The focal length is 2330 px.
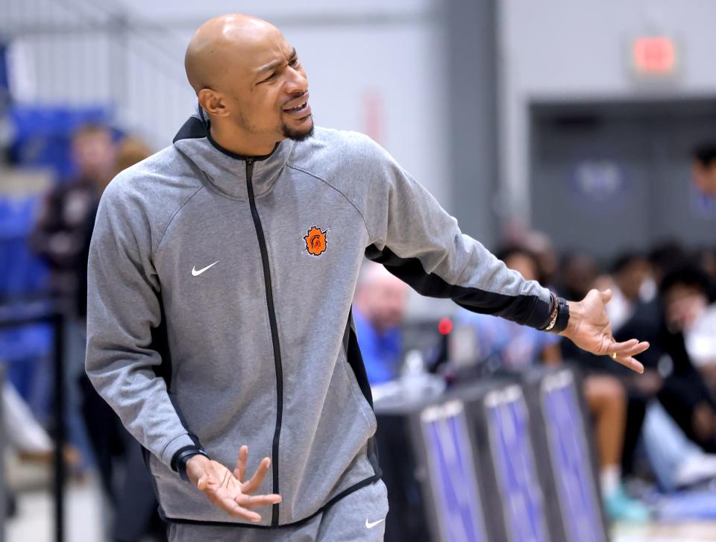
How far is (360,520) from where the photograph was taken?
4.67 meters

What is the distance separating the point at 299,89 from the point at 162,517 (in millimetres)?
954

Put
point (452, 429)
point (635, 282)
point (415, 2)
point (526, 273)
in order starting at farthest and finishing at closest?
point (415, 2) → point (635, 282) → point (526, 273) → point (452, 429)

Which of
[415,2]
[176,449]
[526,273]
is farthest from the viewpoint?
[415,2]

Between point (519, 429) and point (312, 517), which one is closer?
point (312, 517)

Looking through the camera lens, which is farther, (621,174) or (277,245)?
(621,174)

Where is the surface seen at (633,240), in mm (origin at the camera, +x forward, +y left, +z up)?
(25187, -2984, 331)

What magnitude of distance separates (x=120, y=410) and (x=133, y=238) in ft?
1.10

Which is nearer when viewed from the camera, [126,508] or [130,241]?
[130,241]

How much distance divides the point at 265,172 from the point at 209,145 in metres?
0.12

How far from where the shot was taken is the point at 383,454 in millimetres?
8383

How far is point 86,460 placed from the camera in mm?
11172

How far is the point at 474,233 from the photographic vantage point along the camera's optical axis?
22984 millimetres

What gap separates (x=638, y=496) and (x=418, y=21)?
9.92 m

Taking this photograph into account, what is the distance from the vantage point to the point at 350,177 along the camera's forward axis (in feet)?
15.6

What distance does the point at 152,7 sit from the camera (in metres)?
23.9

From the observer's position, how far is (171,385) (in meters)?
4.74

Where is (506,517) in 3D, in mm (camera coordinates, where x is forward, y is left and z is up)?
(9242, -591, -981)

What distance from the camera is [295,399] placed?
15.0ft

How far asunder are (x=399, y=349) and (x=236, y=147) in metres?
6.26

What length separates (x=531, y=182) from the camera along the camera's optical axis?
2512 cm

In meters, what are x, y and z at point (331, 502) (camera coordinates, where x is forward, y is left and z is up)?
(4.71, 0.05, -0.47)

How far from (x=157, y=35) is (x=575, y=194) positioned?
498cm
